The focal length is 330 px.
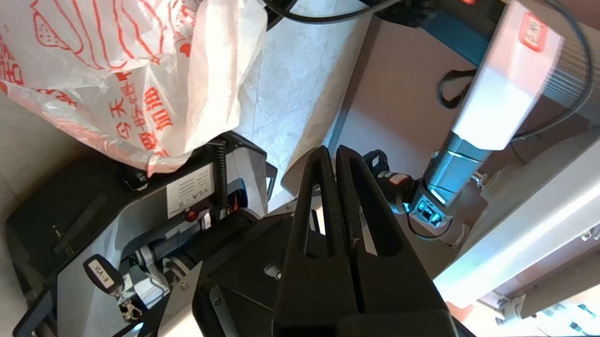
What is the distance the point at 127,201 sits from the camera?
0.478 meters

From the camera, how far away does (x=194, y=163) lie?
55.4cm

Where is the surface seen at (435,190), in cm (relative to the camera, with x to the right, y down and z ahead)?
(23.6, 3.8, 57.3)

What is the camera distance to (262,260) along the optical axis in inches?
18.62

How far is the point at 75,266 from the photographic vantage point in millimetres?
469

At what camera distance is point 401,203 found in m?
0.642

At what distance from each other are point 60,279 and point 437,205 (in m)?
0.608

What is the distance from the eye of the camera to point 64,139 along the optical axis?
0.592 meters

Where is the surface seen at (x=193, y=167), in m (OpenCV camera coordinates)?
(-0.175, -0.001, 0.546)

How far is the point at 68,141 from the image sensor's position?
599 mm

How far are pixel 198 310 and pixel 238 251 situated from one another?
0.314 feet

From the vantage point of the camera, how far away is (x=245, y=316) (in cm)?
43.1

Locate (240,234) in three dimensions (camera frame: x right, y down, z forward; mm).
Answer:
(-97, 108, 542)

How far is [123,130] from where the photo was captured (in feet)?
1.203
